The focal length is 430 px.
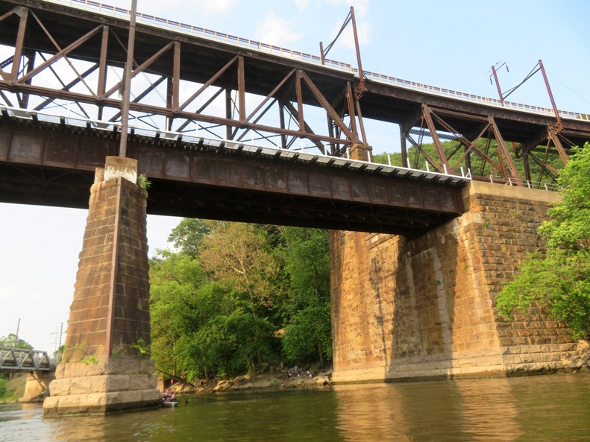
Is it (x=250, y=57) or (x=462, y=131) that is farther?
(x=462, y=131)

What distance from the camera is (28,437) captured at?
24.7 ft

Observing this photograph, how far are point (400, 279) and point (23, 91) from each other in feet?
79.1

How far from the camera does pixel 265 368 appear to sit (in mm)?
43378

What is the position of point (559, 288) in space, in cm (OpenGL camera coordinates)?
(1326, -337, -2147)

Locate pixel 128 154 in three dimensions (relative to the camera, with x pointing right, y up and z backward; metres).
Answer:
(-7.51, 3.00, -19.32)

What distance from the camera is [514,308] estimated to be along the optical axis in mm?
22943

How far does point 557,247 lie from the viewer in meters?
25.3

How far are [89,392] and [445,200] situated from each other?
21.3m

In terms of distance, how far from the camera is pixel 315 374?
39.5 m

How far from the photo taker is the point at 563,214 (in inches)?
888

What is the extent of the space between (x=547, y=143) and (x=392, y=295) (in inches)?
822

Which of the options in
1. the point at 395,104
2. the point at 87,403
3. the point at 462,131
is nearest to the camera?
the point at 87,403

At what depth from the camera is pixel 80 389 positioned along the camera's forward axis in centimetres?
1265

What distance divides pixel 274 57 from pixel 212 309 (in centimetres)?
2526

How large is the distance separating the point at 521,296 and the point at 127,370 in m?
18.6

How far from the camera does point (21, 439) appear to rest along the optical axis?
736 centimetres

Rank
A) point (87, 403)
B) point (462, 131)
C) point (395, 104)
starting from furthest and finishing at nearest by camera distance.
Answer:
point (462, 131)
point (395, 104)
point (87, 403)

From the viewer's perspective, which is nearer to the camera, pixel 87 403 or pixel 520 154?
pixel 87 403

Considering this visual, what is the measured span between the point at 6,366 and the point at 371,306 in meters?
42.0

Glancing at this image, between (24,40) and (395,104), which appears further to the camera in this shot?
(395,104)

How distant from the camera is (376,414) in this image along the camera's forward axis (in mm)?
7983

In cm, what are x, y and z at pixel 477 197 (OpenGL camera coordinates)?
(1094, 143, -2560)
